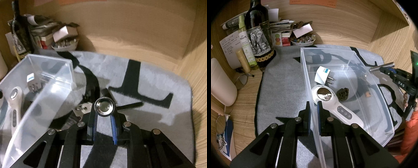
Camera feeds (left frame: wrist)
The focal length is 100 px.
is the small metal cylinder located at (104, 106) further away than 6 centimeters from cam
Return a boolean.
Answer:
true
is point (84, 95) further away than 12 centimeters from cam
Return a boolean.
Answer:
true
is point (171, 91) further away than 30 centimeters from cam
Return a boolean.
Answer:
false
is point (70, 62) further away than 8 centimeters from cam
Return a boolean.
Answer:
true
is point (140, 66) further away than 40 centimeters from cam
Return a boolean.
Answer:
false
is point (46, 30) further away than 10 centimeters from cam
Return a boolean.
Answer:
true
